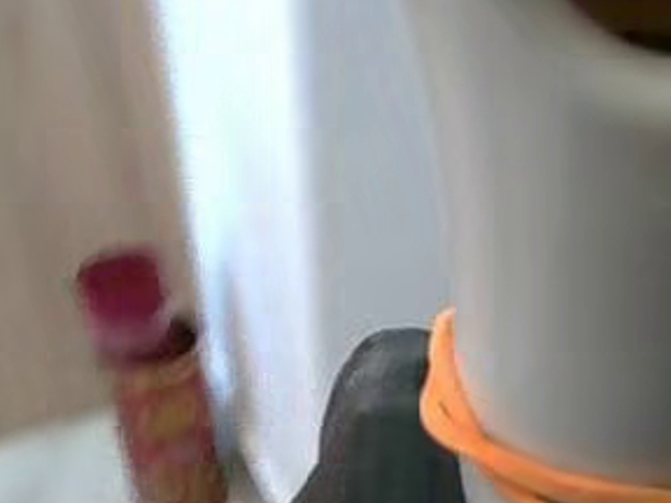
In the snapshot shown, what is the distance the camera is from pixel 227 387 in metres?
1.027

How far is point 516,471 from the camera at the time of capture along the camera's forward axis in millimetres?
59

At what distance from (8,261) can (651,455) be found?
42.11 inches

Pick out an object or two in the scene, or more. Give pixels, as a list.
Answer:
- orange rubber band (611, 492)
- broom handle (623, 341)

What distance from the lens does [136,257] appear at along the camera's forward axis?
3.091 ft

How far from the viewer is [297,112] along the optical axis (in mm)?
608

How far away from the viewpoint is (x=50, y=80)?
979 mm

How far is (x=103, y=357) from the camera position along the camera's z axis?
0.938 m

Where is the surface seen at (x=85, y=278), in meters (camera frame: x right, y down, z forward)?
(-0.223, 0.026, 0.924)

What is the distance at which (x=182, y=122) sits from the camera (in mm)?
906

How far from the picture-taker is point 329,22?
57.9cm

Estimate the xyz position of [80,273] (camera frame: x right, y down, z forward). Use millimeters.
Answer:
(-228, 22, 929)
